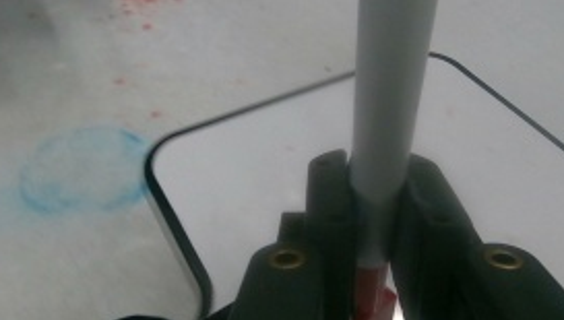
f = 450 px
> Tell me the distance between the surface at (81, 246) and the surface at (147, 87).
The distance from the surface at (81, 246) to the surface at (147, 87) is 8.3 centimetres.
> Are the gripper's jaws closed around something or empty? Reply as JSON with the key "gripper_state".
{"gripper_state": "closed around something"}
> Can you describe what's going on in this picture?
A dark gripper is holding a pale, pen-like stick with a red end over a white board with rounded corners and a dark edge. The board rests on a light surface that has a smudgy blue ring and some scattered red spots on it.
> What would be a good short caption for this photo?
Gripper holding a marker over a whiteboard
